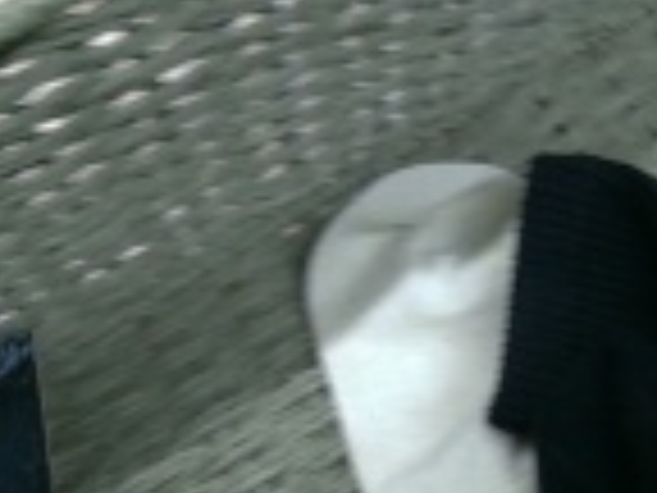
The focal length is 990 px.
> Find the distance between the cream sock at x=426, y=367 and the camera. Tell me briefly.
10 in from the camera.
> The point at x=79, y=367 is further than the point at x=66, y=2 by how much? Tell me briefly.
It's 3 in deeper.
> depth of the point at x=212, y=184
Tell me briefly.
The camera is 10 in from the point at x=212, y=184.
